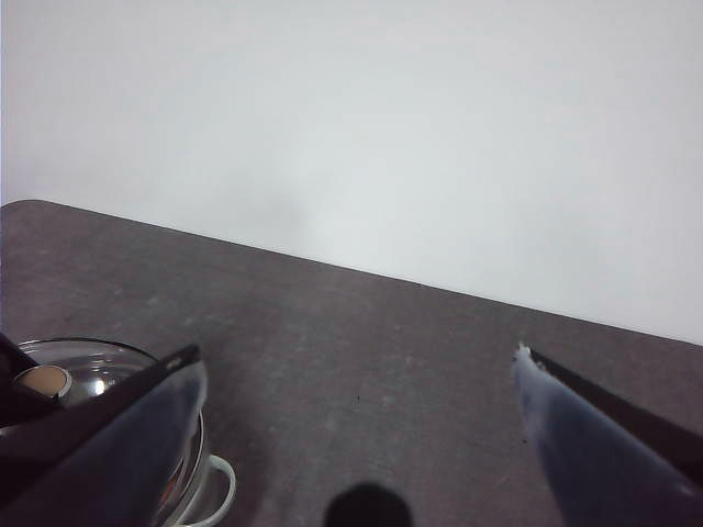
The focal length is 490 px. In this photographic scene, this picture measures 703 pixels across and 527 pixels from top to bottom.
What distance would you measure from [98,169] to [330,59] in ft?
1.672

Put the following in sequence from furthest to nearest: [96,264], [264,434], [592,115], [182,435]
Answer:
[96,264] → [592,115] → [264,434] → [182,435]

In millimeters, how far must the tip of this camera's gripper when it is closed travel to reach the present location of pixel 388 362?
622

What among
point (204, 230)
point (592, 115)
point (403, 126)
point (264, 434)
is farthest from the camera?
point (204, 230)

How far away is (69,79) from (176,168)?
0.220 meters

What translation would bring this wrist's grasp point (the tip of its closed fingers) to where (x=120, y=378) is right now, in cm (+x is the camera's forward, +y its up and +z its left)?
(37.3, -9.3, 24.4)

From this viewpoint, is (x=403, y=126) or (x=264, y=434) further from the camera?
(x=403, y=126)

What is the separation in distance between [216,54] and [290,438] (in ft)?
1.879

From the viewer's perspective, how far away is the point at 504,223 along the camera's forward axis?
2.630ft

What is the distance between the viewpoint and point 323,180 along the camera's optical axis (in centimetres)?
83.8

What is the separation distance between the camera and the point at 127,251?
2.948 ft

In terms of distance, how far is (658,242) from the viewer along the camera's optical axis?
2.491 feet

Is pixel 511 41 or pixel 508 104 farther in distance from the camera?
pixel 508 104

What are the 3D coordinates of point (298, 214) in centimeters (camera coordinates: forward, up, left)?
(88.7, 8.5, 11.1)

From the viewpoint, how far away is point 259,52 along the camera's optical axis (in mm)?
743

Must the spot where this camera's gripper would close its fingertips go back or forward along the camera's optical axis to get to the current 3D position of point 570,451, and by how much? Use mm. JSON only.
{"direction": "back", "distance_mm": 31}

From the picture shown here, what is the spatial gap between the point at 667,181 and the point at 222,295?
0.698 metres

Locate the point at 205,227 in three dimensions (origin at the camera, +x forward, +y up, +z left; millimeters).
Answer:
(954, 66, 297)

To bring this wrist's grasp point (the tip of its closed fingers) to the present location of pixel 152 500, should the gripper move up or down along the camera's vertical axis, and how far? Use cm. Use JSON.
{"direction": "down", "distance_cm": 2.3}

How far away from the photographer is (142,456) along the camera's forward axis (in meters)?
0.097

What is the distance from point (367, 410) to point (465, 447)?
0.134 m

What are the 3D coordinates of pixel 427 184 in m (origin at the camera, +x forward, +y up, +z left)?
(0.797, 0.124, -0.109)

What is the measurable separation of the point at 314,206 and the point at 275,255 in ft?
0.444

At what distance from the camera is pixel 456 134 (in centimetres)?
74.1

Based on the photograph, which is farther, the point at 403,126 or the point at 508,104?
the point at 403,126

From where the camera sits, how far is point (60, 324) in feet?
2.420

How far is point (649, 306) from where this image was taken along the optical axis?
2.704 feet
